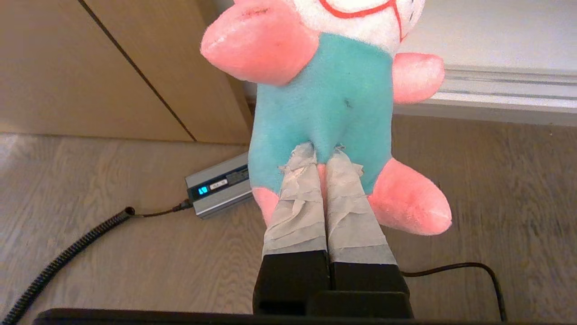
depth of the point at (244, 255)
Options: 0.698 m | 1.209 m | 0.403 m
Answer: 0.698 m
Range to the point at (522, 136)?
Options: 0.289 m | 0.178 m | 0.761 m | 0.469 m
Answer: 0.761 m
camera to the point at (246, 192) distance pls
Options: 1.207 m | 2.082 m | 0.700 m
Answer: 0.700 m
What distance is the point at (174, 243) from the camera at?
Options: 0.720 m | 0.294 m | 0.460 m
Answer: 0.720 m
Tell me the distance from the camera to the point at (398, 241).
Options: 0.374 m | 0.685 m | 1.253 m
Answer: 0.685 m
